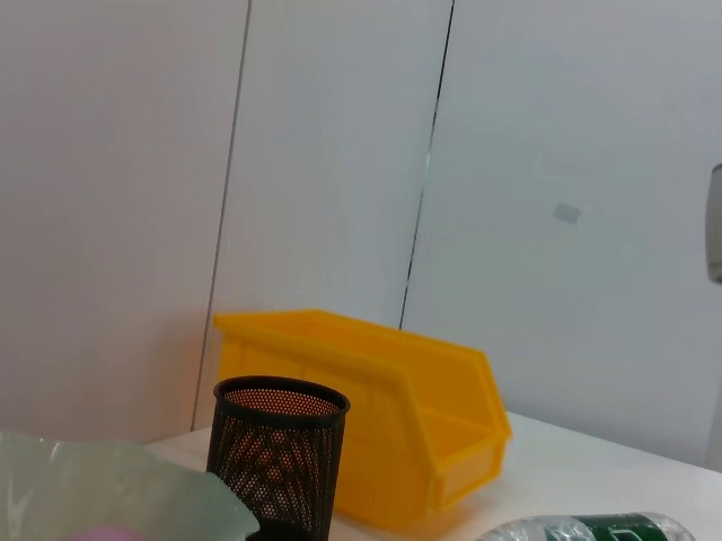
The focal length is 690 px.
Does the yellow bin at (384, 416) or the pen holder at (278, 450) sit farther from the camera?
The yellow bin.

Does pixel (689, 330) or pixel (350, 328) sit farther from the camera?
Pixel (689, 330).

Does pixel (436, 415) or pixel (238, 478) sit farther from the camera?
Pixel (436, 415).

